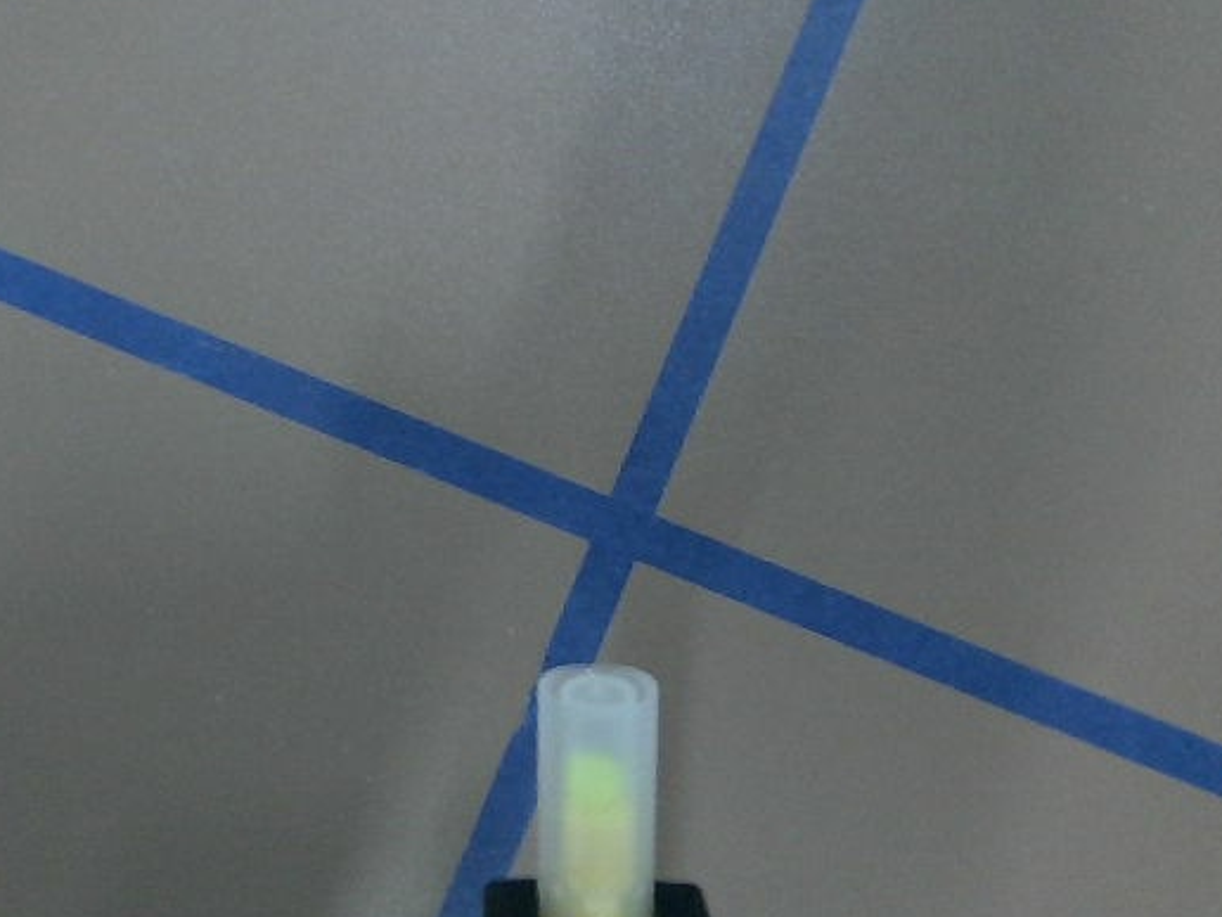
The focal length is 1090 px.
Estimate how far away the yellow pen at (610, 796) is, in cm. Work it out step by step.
Physical size ≈ 1.6 cm
Edge pixels: (538, 796), (657, 796)
Size in pixels = 657 - 538 = 119 px
Depth = focal length · physical size / size in pixels = 1090 · 1.6 / 119 = 14.7 cm
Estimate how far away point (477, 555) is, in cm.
22.4
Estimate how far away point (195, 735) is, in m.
0.222
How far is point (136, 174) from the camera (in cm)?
22.5
